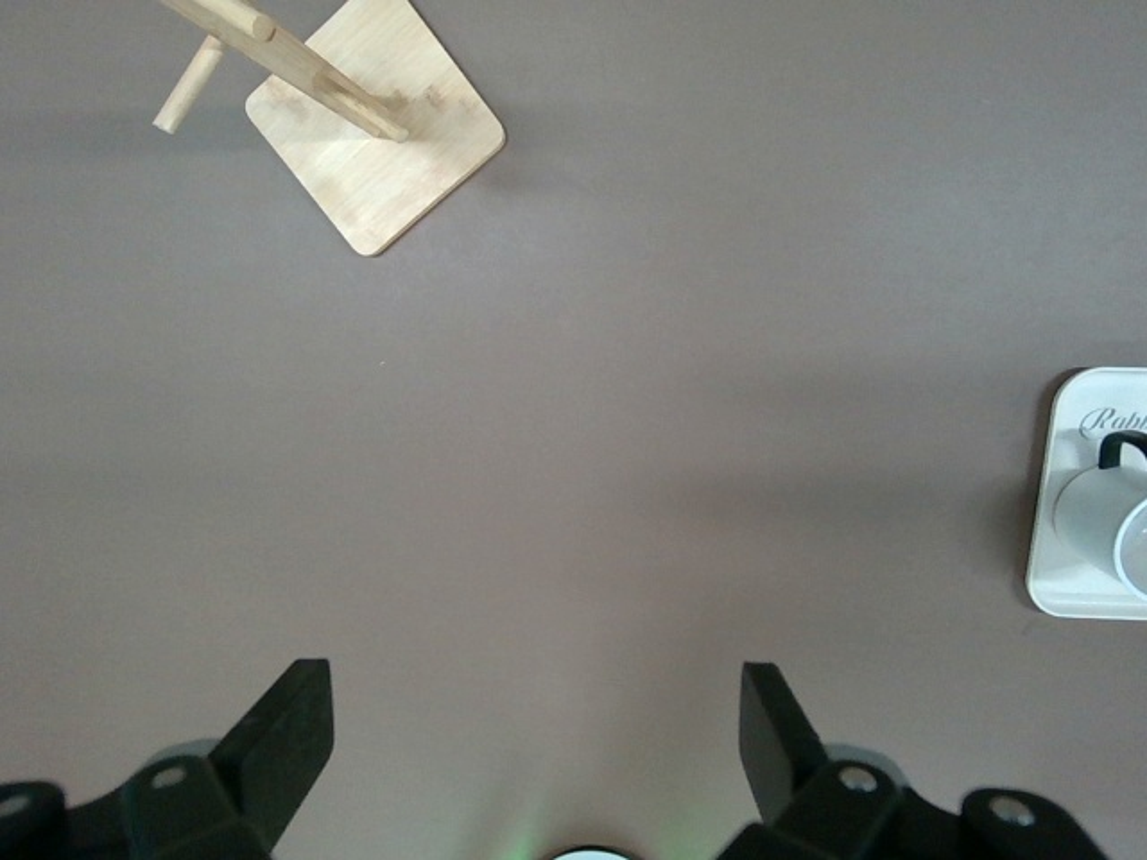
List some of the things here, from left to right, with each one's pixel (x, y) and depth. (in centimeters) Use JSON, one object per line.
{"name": "wooden mug rack", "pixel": [370, 113], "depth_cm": 46.2}
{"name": "white tray", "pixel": [1094, 404], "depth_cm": 57.6}
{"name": "white mug", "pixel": [1101, 513], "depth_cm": 53.4}

